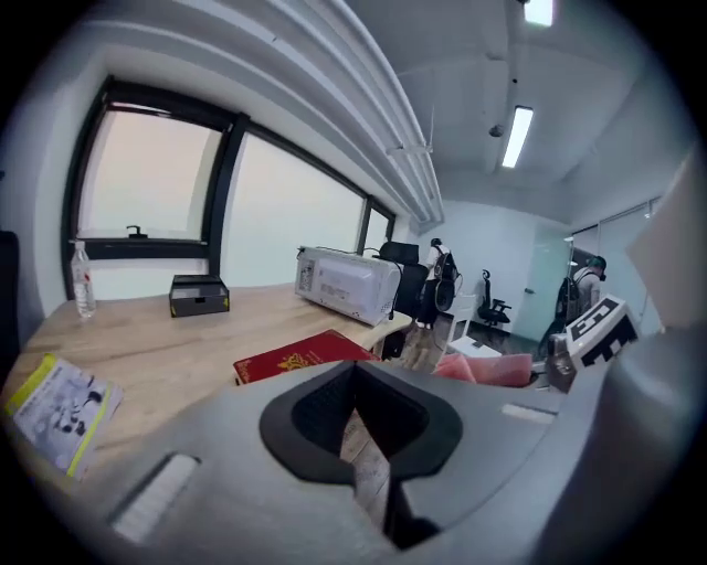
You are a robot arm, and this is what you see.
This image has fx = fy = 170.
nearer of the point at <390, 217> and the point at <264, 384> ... The point at <264, 384>.
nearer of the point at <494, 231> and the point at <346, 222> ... The point at <346, 222>.
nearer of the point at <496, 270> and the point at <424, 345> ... The point at <424, 345>.
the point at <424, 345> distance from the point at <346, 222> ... 6.2 feet.
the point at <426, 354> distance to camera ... 5.9 feet.
